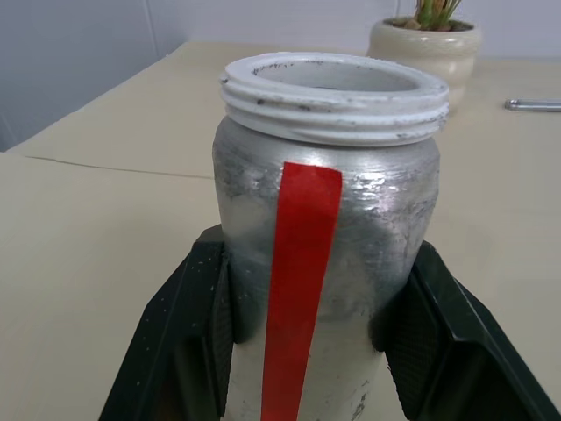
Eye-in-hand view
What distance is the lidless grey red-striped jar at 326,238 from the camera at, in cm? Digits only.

5.9

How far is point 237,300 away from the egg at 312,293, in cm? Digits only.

No egg visible

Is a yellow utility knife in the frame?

No

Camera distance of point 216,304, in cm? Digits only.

6.2

